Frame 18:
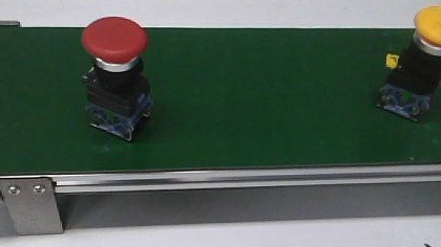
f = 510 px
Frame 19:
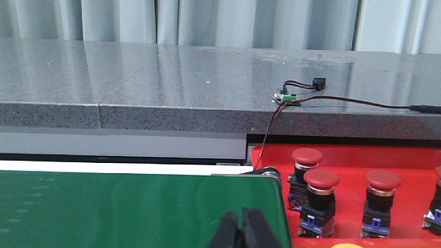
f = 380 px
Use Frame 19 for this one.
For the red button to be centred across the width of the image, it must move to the left.
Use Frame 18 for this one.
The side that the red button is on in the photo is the left.
